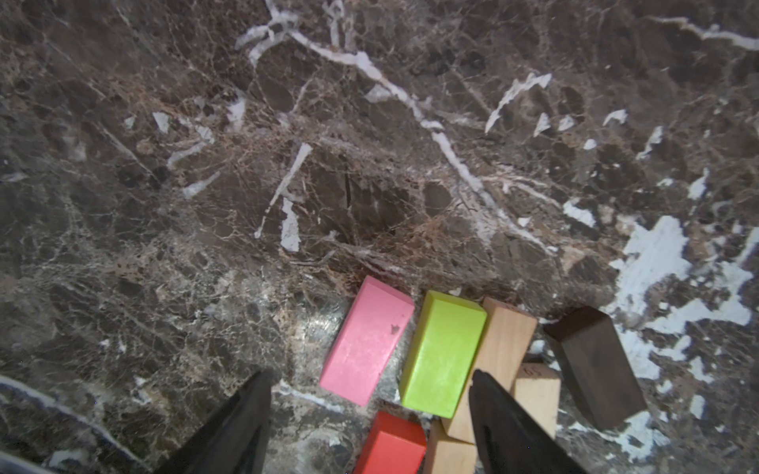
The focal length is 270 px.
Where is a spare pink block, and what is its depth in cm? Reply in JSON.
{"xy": [365, 340], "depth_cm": 14.0}
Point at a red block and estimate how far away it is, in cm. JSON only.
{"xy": [390, 447], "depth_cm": 14.8}
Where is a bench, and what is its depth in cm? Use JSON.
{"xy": [163, 163], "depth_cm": 14.2}
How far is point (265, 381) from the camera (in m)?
0.087
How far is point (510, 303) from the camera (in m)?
0.153
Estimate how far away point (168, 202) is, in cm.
14.5
